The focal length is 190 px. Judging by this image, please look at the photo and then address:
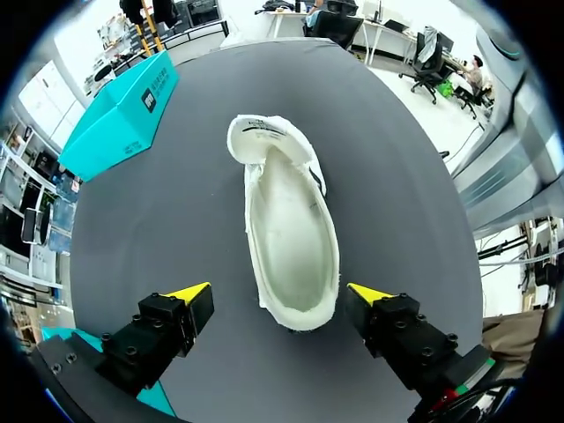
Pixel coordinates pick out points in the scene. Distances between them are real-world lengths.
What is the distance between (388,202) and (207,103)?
0.44 metres

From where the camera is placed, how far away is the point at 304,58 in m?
0.45

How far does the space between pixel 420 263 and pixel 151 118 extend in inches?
24.43

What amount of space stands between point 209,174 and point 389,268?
0.32 metres

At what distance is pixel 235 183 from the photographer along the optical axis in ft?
0.93

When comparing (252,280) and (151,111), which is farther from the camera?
(151,111)

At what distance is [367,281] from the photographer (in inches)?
8.87

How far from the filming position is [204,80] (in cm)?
41.8

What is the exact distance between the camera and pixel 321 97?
359 mm

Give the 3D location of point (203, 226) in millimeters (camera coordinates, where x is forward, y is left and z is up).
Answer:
(259, 114, -16)

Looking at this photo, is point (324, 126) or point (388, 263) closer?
point (388, 263)

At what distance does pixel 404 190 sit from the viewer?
0.894ft

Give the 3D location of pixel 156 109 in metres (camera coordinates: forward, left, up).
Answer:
(0.338, 0.316, 0.271)

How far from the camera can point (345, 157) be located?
0.30 metres

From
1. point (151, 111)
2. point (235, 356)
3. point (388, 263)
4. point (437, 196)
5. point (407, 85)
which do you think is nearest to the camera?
point (235, 356)

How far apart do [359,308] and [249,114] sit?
1.249 ft

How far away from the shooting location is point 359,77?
408mm

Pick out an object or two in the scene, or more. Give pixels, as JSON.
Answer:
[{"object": "dark side emblem", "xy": [317, 181]}, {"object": "open teal cardboard shoebox", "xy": [119, 119]}]
